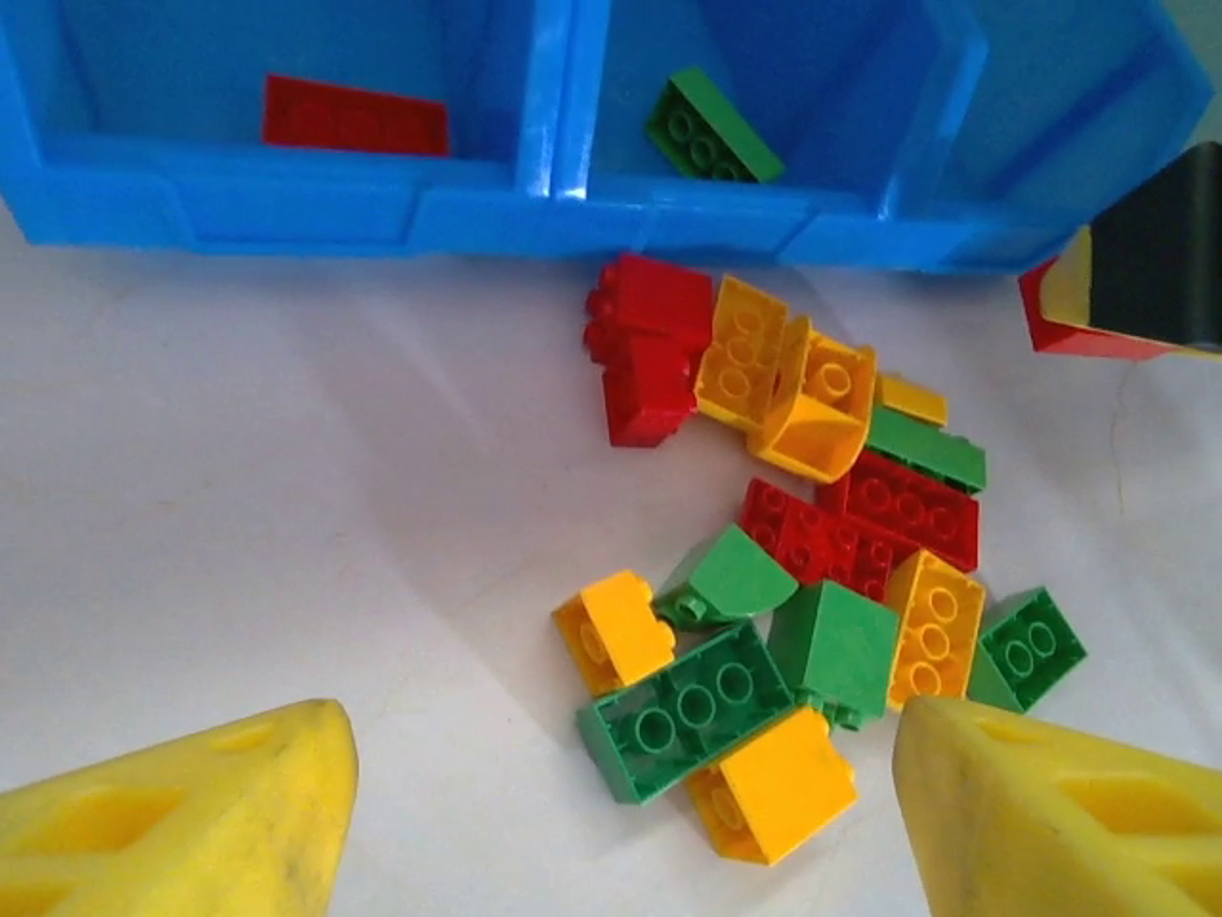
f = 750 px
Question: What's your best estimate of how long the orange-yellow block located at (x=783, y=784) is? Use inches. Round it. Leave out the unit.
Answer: 2

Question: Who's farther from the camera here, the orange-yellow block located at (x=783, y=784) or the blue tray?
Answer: blue tray

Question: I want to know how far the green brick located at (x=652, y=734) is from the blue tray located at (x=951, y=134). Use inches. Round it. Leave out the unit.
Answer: 10

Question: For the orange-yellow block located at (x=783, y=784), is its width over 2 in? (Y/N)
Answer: N

